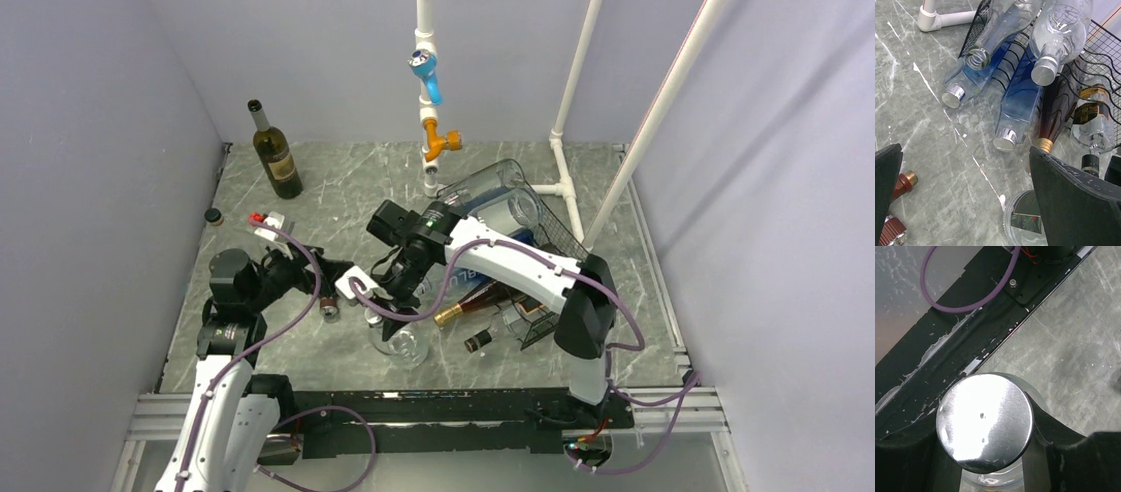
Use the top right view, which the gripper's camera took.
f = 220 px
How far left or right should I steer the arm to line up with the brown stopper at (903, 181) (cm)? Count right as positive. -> -9.1
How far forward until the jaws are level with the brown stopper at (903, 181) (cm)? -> 4.8
